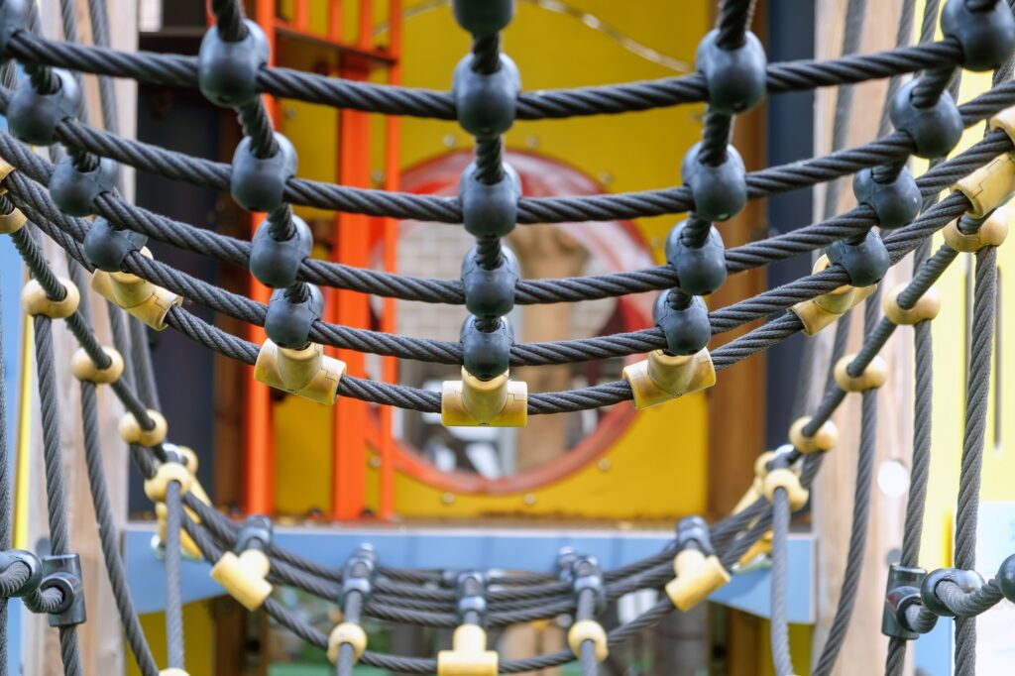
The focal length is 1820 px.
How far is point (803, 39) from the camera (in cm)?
257.4
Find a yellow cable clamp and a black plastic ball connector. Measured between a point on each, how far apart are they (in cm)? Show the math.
Yellow cable clamp: at (669, 377), depth ~ 140.9 cm
Black plastic ball connector: at (231, 66), depth ~ 118.2 cm
Gap in the image plane ~ 36.9 cm
Depth gap = 140.9 - 118.2 = 22.7 cm
Total distance = sqrt(gap in the image plane**2 + depth gap**2) = sqrt(36.9**2 + 22.7**2) = 43.3 cm
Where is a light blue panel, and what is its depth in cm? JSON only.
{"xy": [464, 558], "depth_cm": 205.8}
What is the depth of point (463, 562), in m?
2.060
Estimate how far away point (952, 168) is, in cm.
137.9
